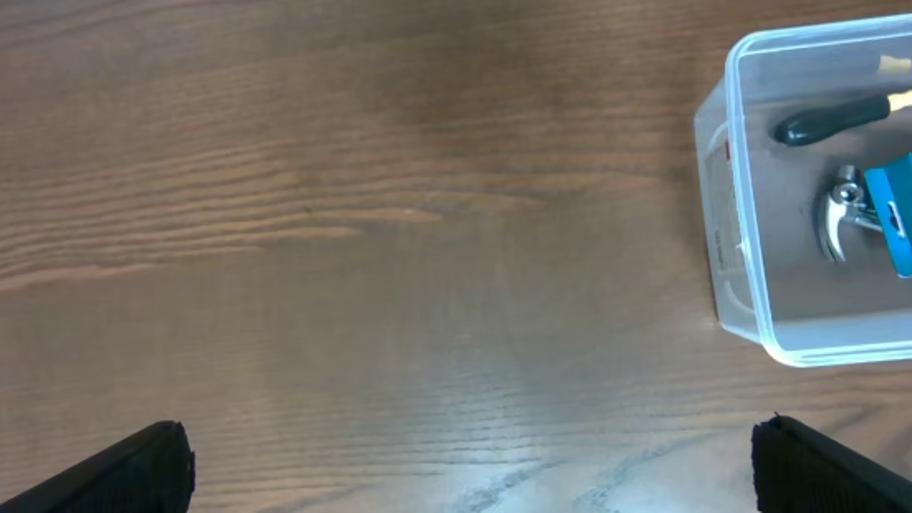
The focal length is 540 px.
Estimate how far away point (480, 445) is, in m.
0.39
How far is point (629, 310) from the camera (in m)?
0.39
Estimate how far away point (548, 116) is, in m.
0.40
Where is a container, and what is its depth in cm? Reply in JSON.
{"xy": [830, 313], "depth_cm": 38.3}
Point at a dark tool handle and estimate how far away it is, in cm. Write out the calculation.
Pixel: (808, 128)
Opposite edges: (776, 137), (887, 100)
Size in the image = √((887 − 776)² + (137 − 100)²) = 117 px
Physical size ≈ 7.6 cm
Distance from the camera = focal length × physical size ÷ size in the image = 540 × 7.6 ÷ 117 = 35.1 cm
